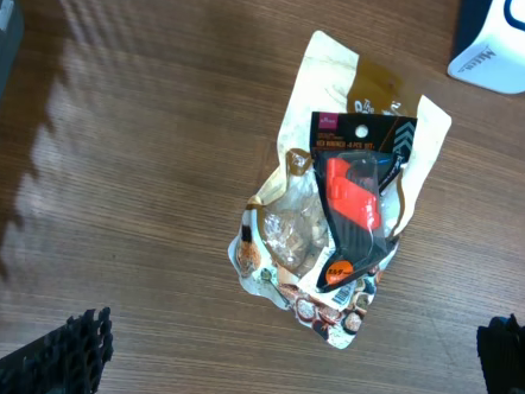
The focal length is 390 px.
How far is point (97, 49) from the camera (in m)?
0.29
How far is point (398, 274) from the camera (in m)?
0.34
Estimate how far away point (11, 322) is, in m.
0.27
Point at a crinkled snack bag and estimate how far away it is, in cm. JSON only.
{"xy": [327, 216], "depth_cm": 29.3}
